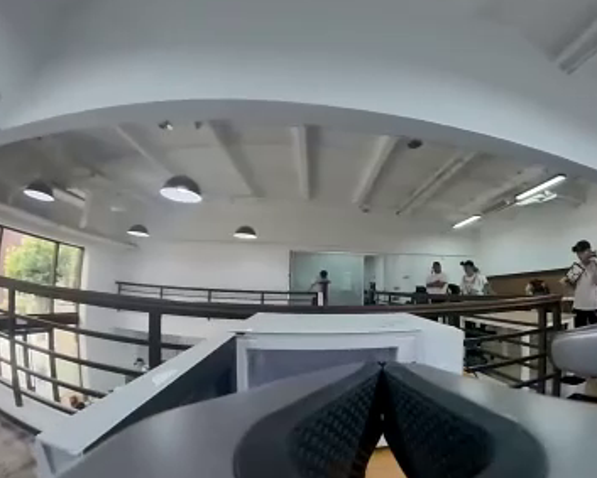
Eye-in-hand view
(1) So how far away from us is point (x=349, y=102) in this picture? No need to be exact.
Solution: I'd say 143 cm.
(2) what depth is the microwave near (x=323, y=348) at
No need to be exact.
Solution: I'd estimate 43 cm.
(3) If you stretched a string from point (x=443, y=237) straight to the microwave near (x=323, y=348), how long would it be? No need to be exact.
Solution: Approximately 546 cm.
